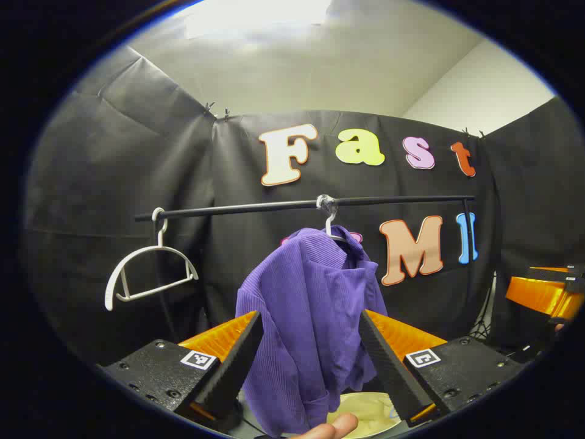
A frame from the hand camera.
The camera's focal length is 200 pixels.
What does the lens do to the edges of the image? The fisheye lens leaves a dark, rounded border around the view.
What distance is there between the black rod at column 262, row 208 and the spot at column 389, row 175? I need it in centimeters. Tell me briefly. Roughly 64.7 cm.
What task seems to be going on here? Handling clothes on a hanging rail
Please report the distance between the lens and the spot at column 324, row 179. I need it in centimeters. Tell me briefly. Close to 75.5 cm.
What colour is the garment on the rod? The garment is purple.
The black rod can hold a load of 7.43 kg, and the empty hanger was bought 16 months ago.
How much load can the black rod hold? 7.43 kg
